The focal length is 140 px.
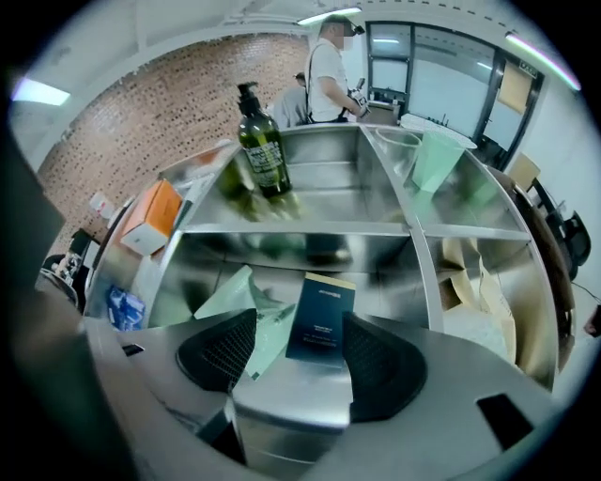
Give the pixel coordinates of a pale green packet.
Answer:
(236, 299)

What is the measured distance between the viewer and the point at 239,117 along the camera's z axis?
8.792ft

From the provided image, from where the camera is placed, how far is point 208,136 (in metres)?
2.453

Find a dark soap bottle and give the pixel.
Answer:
[260,146]

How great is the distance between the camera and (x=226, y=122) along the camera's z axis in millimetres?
2534

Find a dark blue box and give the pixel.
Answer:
(321, 319)
